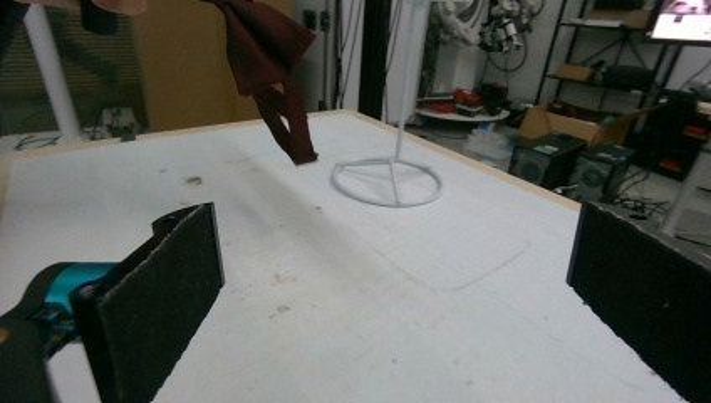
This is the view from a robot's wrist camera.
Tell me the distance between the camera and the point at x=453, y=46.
10.2 feet

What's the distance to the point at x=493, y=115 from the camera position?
10.6 feet

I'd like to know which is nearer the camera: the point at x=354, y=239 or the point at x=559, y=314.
the point at x=559, y=314

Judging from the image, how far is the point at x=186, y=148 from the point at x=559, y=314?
1.6 feet

